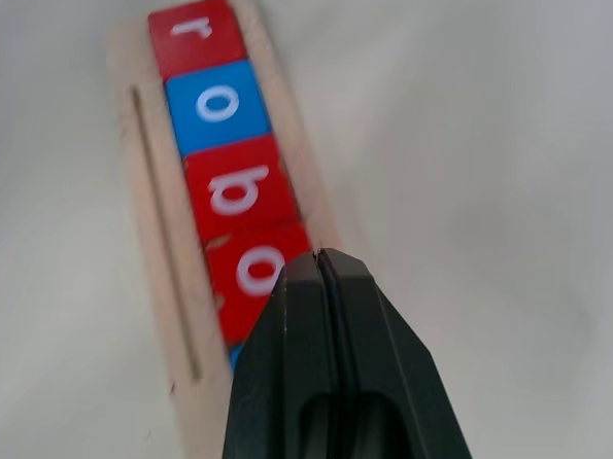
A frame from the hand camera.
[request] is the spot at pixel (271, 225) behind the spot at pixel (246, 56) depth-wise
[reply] no
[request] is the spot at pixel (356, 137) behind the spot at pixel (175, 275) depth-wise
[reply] yes
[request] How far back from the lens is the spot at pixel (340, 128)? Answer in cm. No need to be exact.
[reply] 16
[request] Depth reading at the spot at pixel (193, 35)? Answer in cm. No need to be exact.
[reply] 15
